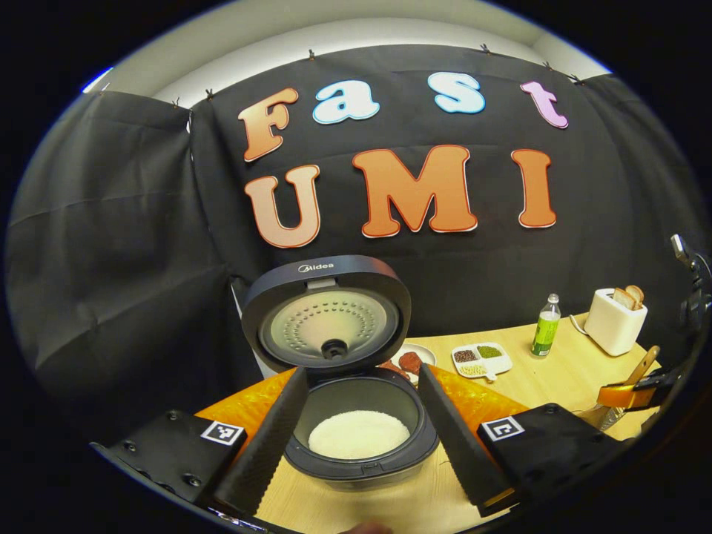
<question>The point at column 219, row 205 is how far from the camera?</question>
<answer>about 84.3 centimeters</answer>
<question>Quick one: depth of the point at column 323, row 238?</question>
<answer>about 76.3 centimeters</answer>
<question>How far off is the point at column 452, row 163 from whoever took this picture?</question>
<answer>about 58.9 centimeters</answer>
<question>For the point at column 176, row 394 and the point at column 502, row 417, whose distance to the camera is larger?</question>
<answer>the point at column 176, row 394</answer>
